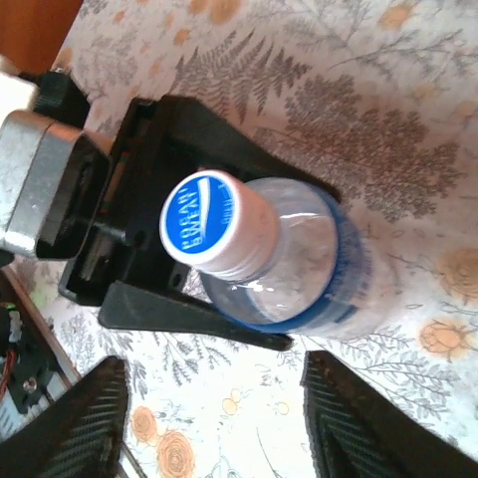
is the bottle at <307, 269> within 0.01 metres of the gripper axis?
No
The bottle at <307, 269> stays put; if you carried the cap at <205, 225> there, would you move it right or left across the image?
Right
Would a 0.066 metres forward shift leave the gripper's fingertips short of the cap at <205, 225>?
No
